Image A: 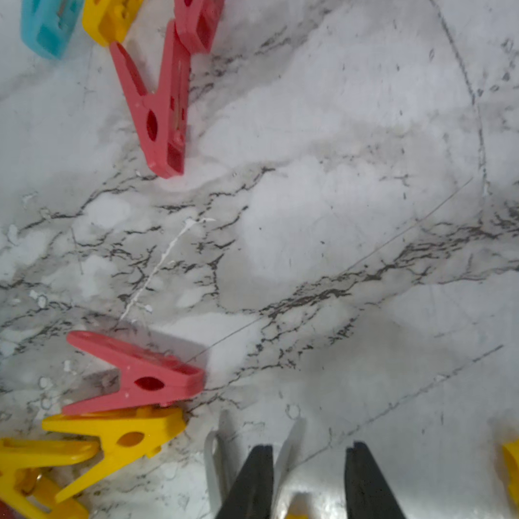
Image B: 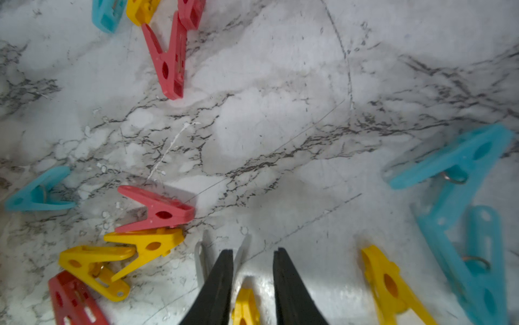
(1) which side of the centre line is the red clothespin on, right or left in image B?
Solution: left
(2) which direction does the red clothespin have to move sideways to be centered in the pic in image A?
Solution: right
